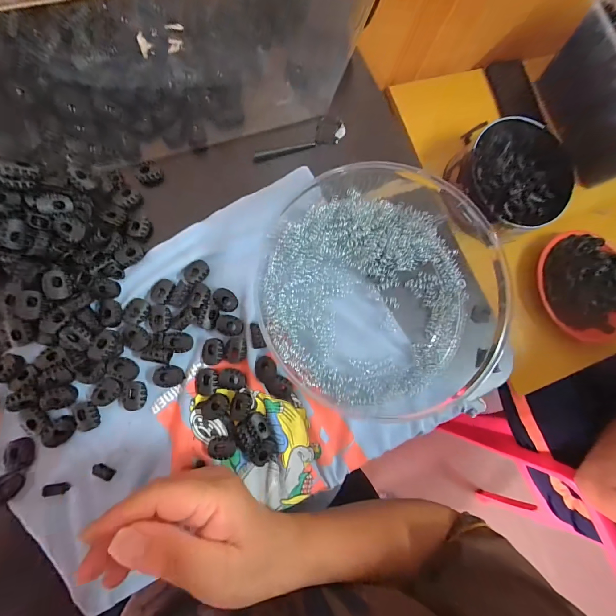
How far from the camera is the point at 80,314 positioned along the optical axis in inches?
9.29

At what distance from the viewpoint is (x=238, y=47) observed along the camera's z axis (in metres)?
0.31

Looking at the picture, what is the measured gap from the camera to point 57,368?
236mm

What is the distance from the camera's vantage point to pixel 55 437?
0.748 feet

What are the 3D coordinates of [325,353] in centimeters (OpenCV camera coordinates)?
(1.5, 3.9, 26.2)

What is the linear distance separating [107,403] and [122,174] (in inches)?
7.67

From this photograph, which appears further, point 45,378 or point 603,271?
point 603,271

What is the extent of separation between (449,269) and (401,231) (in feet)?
0.19

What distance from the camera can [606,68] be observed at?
0.52m

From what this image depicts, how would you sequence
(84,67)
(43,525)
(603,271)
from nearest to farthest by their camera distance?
(43,525) → (84,67) → (603,271)

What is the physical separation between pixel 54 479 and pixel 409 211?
0.36 meters

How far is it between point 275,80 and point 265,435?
340 mm

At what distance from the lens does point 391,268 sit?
27.8 centimetres

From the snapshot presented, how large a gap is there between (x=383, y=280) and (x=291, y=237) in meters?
0.09

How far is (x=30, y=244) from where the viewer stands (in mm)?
229

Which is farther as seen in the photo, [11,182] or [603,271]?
[603,271]

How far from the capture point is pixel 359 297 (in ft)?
0.90

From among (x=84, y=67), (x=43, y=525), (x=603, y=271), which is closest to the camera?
(x=43, y=525)

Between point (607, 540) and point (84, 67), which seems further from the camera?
point (607, 540)

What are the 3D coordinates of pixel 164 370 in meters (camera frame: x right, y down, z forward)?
(-0.115, 0.050, 0.249)

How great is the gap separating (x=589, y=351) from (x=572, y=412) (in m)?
0.12

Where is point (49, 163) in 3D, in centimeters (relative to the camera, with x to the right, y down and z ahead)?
(-19.8, -11.1, 23.8)

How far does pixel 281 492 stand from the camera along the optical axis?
0.816ft
